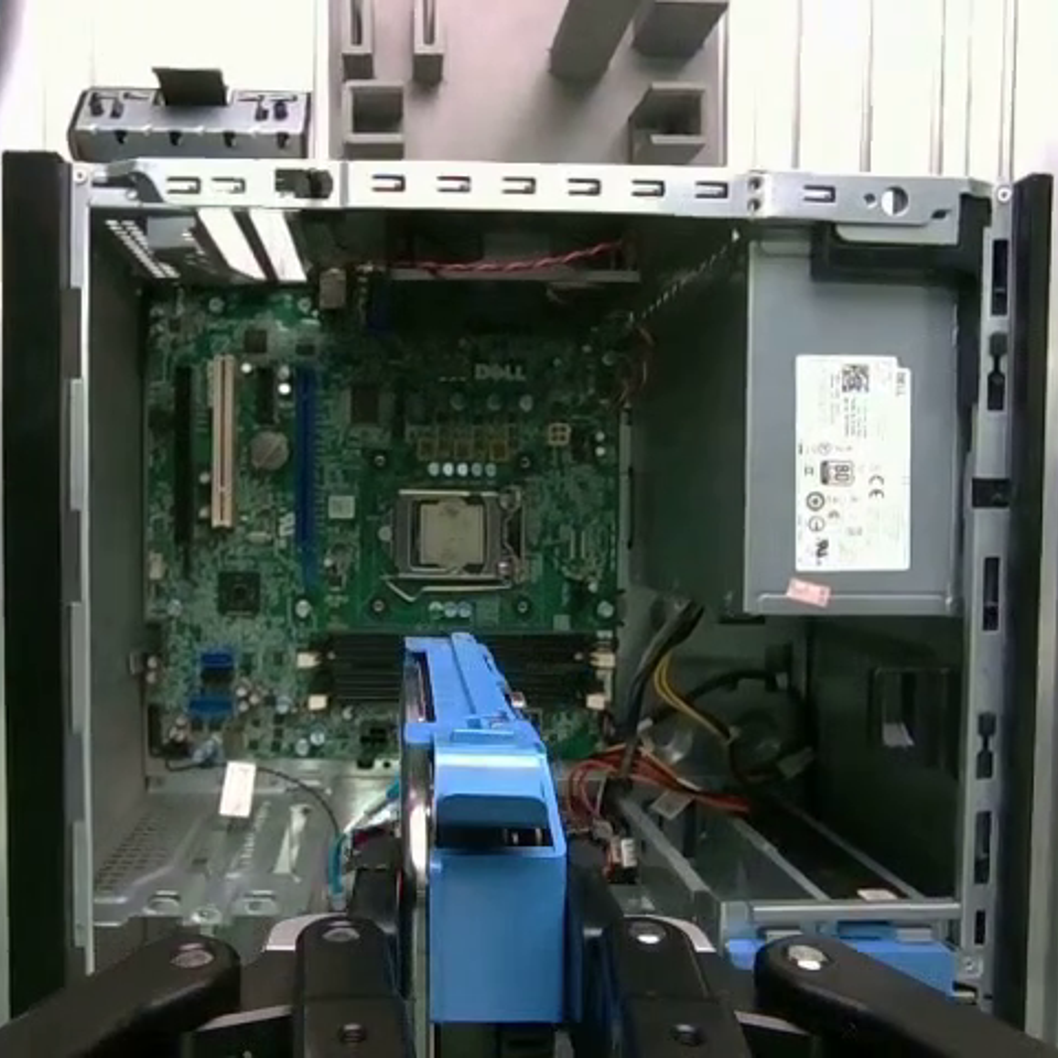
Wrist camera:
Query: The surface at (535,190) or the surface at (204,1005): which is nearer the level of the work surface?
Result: The one that's lower is the surface at (535,190).
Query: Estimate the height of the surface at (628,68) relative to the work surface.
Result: Relative to the work surface, the height of the surface at (628,68) is 0.0 cm.
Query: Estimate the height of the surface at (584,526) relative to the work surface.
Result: The surface at (584,526) is 1.9 cm above the work surface.
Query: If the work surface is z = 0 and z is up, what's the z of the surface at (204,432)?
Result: The surface at (204,432) is 2.1 cm above the work surface.
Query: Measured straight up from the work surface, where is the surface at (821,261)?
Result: Measured up from the work surface, the surface at (821,261) is at 16.2 cm.
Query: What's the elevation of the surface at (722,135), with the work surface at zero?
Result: Measured up from the work surface, the surface at (722,135) is at 0.0 cm.
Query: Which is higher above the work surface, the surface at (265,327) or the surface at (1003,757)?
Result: The one that's higher is the surface at (1003,757).
